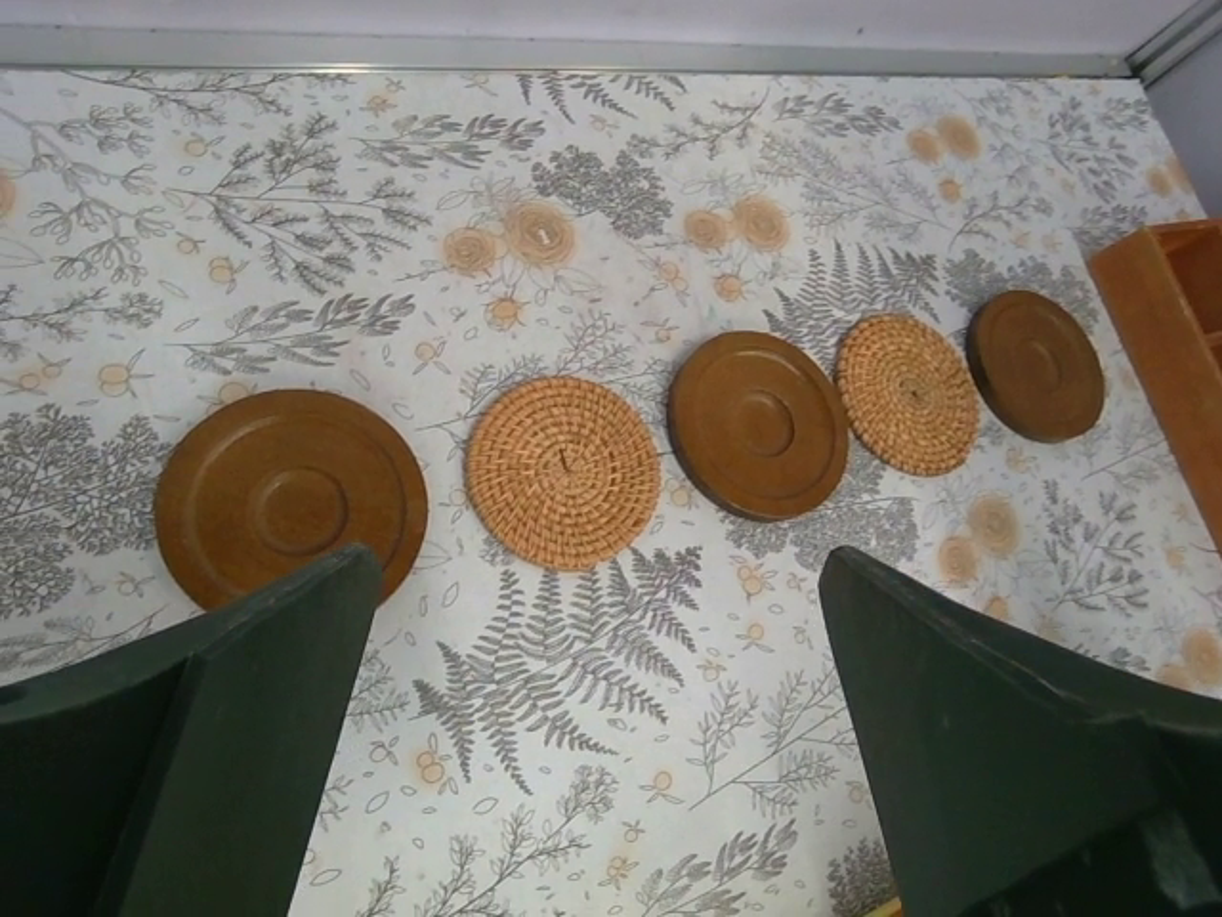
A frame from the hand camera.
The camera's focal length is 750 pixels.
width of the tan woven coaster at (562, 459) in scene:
95 millimeters
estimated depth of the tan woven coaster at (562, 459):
369 millimeters
